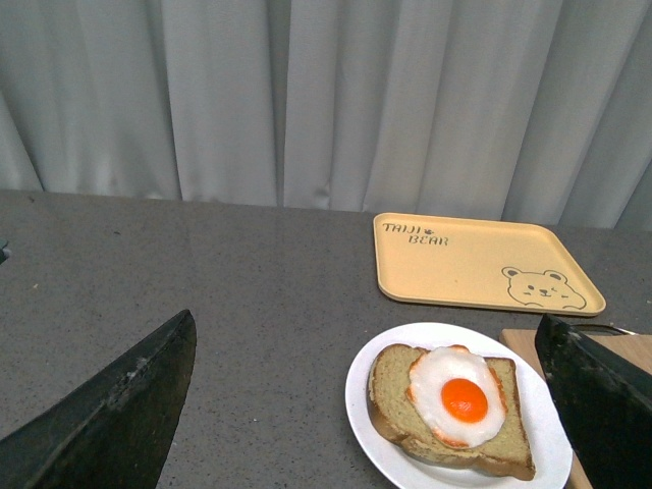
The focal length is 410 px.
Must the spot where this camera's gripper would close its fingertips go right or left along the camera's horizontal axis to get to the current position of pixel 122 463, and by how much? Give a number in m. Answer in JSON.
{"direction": "left", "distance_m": 0.045}

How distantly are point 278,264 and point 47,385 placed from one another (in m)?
0.308

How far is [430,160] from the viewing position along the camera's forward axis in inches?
27.13

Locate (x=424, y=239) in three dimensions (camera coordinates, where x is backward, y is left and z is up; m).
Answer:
(-0.677, -0.164, 0.018)

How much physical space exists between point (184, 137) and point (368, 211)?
0.339m

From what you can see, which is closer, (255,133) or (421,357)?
(421,357)

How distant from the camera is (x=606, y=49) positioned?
1.925ft

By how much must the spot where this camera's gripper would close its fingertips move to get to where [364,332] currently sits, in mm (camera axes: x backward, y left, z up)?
(-390, -36, -81)

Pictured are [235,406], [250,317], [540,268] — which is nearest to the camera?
[235,406]

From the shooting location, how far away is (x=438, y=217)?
2.385ft

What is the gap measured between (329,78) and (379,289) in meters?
0.323

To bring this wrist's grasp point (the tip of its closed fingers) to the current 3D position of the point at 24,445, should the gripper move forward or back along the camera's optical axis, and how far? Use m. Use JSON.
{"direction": "back", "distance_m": 0.043}

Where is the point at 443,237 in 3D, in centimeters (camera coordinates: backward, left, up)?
(-68.5, -19.9, 2.1)

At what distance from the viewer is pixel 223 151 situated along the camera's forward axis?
68.2 centimetres

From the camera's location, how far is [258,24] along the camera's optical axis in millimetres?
570

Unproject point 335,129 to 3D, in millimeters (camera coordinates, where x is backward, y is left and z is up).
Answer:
(-665, -17, 197)

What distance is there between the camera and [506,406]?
36.3cm

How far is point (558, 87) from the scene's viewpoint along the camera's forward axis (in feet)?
2.067

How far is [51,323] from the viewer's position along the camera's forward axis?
0.473 metres

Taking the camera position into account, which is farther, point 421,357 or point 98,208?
point 98,208

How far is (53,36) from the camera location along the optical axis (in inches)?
23.45

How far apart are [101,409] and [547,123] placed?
2.487 feet

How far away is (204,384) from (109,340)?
0.132m

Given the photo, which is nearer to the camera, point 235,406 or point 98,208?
point 235,406

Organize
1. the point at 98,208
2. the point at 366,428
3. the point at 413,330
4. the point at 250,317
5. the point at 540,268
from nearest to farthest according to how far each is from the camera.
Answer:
the point at 366,428 → the point at 413,330 → the point at 250,317 → the point at 540,268 → the point at 98,208

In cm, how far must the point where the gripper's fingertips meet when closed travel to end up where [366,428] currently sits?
29.0

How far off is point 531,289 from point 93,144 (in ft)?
2.435
